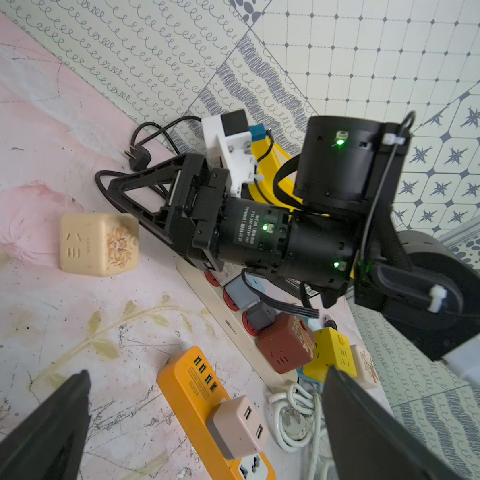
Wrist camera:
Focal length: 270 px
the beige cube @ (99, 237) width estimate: 7.5 cm.
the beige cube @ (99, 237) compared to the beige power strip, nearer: The beige cube.
